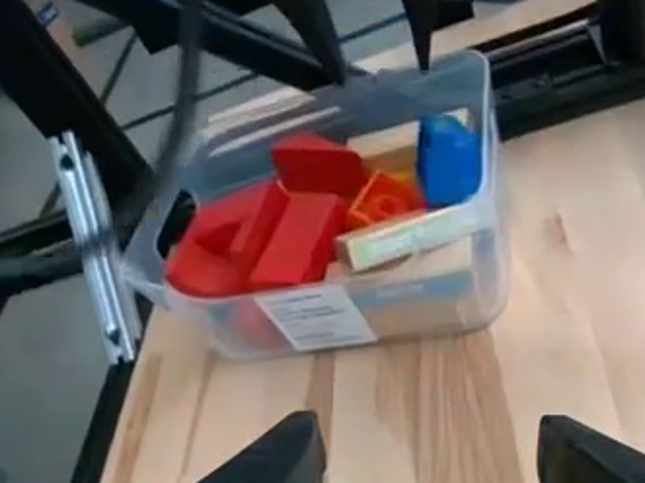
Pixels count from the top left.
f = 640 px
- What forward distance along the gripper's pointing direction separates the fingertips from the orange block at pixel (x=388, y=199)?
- 9.7 in in the pointing direction.
